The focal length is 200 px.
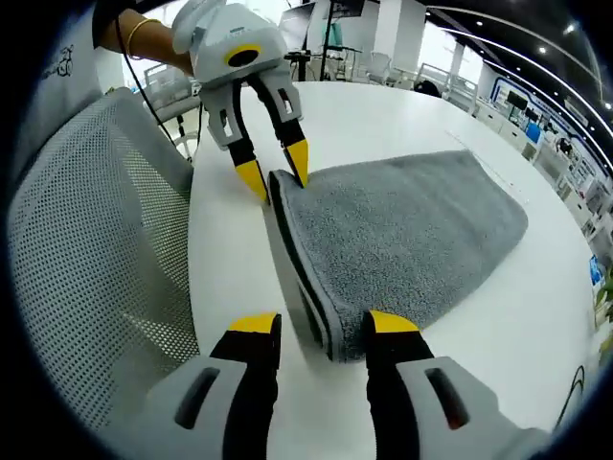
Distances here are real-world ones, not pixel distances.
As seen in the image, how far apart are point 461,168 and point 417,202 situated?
0.480 ft

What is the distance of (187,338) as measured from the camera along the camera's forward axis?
0.358 feet

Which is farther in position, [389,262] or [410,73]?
[410,73]

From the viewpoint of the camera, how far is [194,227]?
176 mm

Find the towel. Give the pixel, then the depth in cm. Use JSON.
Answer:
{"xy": [402, 230], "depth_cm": 16.7}

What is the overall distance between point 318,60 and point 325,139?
2.04 m

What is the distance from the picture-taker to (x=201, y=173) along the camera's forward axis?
23.1cm

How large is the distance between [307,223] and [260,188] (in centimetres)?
6.0

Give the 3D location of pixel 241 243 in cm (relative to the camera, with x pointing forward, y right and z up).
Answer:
(16.8, -6.5, -1.7)

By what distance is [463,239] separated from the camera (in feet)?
0.53

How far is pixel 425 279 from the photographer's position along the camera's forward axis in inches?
5.33

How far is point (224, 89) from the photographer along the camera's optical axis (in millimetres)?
139

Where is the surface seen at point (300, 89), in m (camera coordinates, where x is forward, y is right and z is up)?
(0.523, -0.051, 0.411)

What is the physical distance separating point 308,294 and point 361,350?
1.95 inches

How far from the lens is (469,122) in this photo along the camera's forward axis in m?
0.60

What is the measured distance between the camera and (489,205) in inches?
8.01

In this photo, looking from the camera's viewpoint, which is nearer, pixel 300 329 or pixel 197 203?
pixel 300 329

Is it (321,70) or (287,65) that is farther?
(321,70)

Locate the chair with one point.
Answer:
(91,241)
